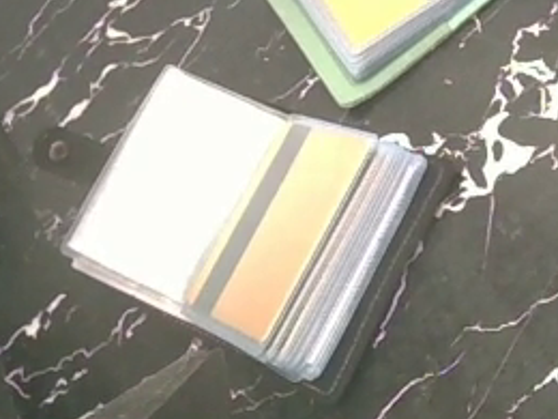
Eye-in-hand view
Comparing how far the point at column 385, row 39 and the point at column 18, row 1 are from the camera, the farther is the point at column 18, row 1.
In this image, the depth of the point at column 524, row 39 is roughly 14.5 in.
The camera sees the point at column 481, row 172 at a depth of 13.9 in.
From the viewpoint of this photo, the point at column 101, row 22 is 20.9 in away.
